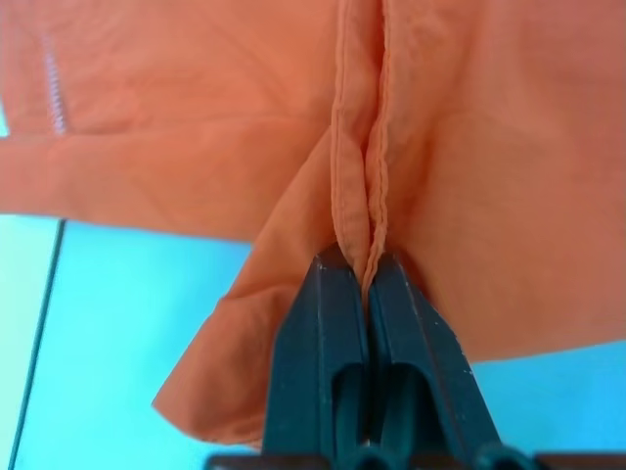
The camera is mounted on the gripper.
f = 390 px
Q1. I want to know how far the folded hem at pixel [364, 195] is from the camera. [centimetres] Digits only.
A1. 8.0

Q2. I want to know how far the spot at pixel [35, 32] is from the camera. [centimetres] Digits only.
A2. 14.5

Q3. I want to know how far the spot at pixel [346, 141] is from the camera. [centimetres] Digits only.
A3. 8.0

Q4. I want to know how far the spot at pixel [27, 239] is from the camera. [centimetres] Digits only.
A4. 14.1

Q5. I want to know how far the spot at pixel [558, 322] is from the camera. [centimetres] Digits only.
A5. 8.5

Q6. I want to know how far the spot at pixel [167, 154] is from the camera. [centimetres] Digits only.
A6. 11.8

